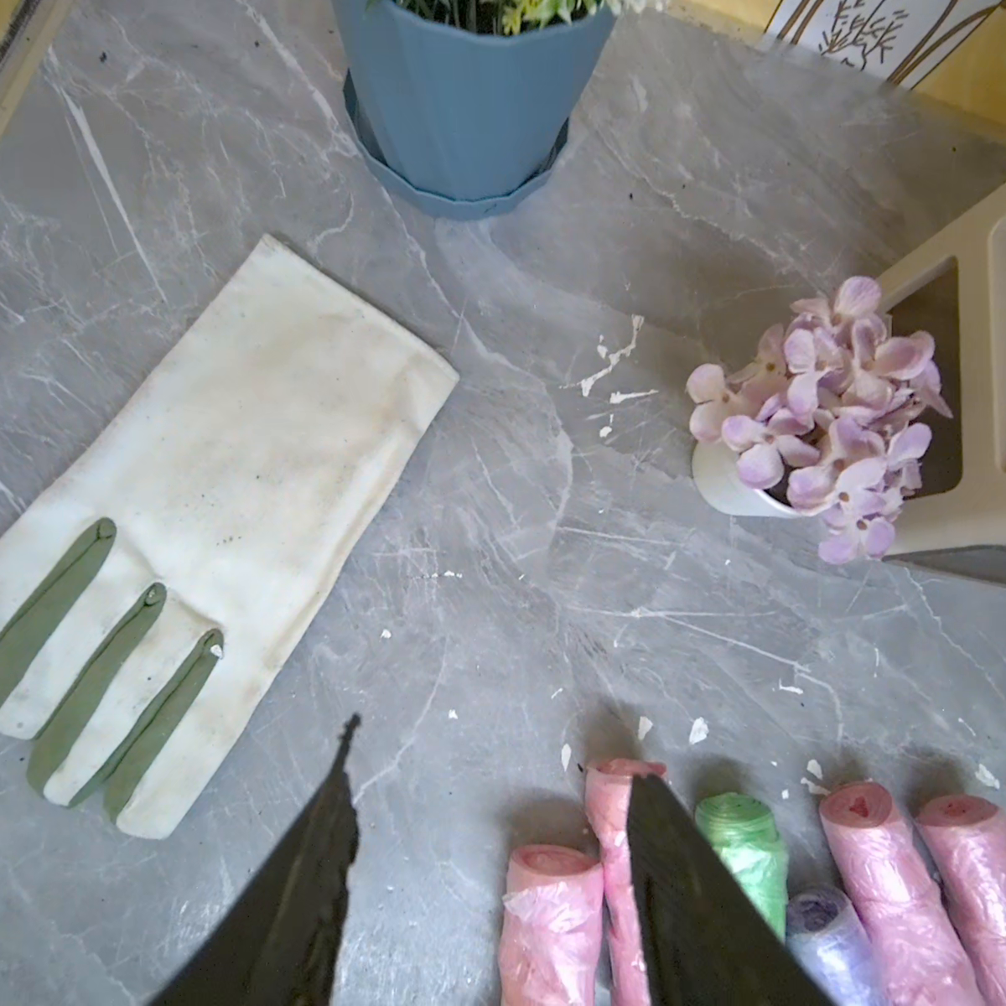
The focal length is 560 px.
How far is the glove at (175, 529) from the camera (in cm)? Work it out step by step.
Real span: about 13.3 cm
Opposite edges: (76, 461), (309, 621)
Apparent span = sqrt((309 - 76)^2 + (621 - 461)^2) = 283 px
Depth = focal length * real span / apparent span = 560 * 13.3 / 283 = 26.3 cm
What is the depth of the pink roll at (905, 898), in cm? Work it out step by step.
Real span: about 3.6 cm
Opposite edges: (860, 916), (937, 886)
Apparent span = sqrt((937 - 860)^2 + (916 - 886)^2) = 83 px
Depth = focal length * real span / apparent span = 560 * 3.6 / 83 = 24.3 cm
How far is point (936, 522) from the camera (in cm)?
26.7
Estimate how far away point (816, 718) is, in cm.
30.1
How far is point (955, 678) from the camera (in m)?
0.32
